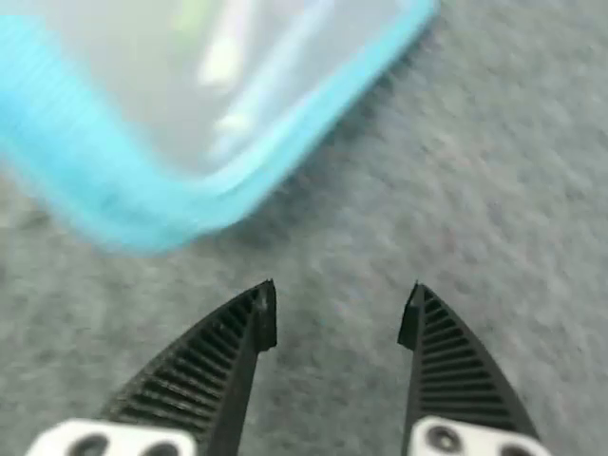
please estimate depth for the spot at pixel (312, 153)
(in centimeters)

Approximately 18.7 centimeters.

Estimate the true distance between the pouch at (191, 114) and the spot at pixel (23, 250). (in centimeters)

It's about 8.1 centimeters.

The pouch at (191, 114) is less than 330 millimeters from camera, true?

Yes.

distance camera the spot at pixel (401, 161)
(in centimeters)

It's 19.7 centimeters away.

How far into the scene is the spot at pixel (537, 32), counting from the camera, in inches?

Roughly 9.7 inches.

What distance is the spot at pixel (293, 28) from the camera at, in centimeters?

I'd estimate 21.0 centimeters.

